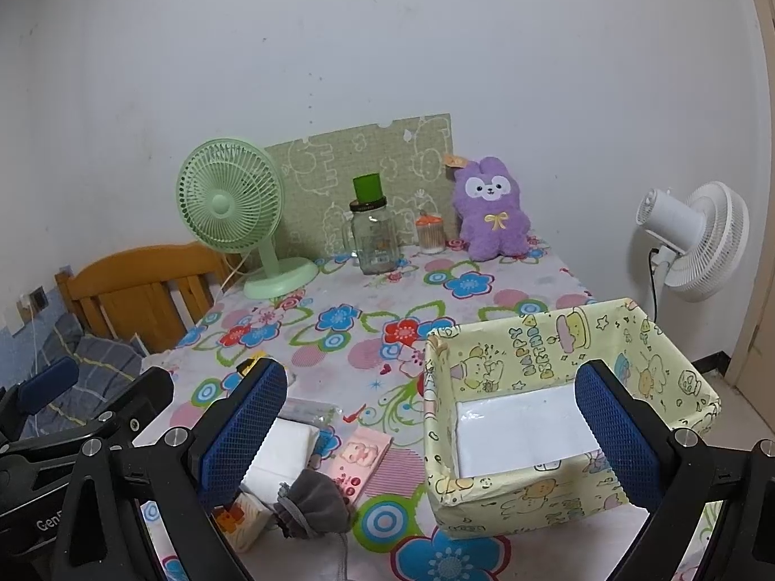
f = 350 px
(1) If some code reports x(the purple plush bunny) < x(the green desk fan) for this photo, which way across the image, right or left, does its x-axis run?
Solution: left
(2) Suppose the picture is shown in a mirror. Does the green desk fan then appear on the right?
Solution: yes
